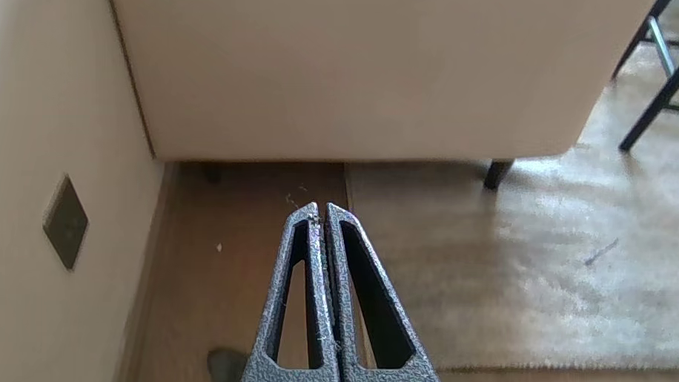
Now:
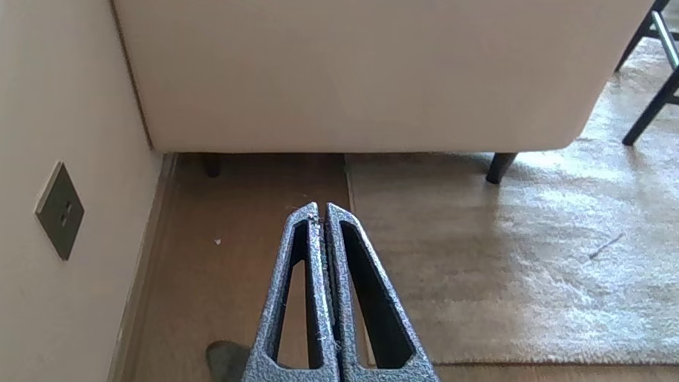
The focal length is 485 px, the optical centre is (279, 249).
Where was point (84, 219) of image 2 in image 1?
[88, 230]
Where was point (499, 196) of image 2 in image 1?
[496, 202]
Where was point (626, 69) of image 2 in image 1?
[624, 75]
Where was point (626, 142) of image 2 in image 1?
[623, 147]
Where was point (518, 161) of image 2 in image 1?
[516, 167]
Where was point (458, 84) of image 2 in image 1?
[455, 94]
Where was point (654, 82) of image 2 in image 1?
[650, 88]
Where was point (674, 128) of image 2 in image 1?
[670, 134]
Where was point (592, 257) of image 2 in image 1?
[588, 263]
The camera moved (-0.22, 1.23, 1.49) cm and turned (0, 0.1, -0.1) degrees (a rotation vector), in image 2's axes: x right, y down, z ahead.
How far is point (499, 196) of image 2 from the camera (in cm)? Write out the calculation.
Match in image 1: (496, 202)
Lens distortion: small
Corrected for the turn = (496, 202) rotated by (0, -0.1, 0.1) degrees = (495, 202)
Parallax in y = 202 - 196 = 6 px, too small to triangulate
Estimated depth ≈ 107.1 cm
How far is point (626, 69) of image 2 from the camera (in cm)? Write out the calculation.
Match in image 1: (624, 75)
Lens distortion: small
Corrected for the turn = (624, 75) rotated by (0, -0.1, 0.1) degrees = (623, 76)
Parallax in y = 76 - 69 = 7 px, too small to triangulate
Estimated depth ≈ 140.0 cm
